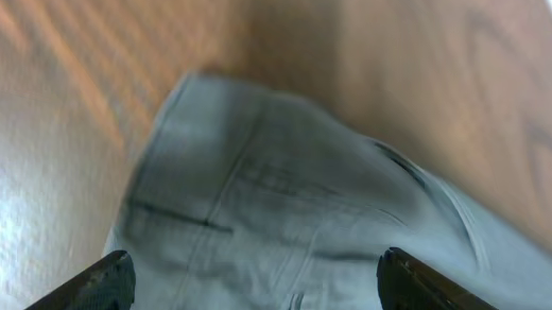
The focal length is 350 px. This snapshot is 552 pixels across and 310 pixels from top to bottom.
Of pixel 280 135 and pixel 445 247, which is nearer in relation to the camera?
pixel 280 135

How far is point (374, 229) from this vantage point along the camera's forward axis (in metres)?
0.226

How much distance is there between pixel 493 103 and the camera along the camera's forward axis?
0.904 ft

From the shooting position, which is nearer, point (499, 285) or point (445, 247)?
point (445, 247)

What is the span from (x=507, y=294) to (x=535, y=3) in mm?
240

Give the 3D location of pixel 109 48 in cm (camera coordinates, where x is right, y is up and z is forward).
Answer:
(-8.0, 5.1, 16.0)

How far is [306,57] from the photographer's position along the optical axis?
0.206 meters

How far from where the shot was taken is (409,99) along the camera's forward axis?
0.240 m

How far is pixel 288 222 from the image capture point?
203 millimetres

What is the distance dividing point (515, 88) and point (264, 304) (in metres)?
0.259

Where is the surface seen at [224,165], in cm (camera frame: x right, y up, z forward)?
(-2.8, -0.5, 18.6)

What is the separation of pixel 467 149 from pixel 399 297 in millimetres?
213

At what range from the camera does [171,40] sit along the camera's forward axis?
172 mm

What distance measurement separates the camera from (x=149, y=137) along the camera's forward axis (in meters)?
0.169

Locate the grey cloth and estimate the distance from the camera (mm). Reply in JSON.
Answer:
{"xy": [276, 199], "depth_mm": 200}

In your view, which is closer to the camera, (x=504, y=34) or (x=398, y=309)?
(x=398, y=309)

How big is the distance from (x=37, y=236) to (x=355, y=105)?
18.6 cm

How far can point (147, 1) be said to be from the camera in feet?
0.547
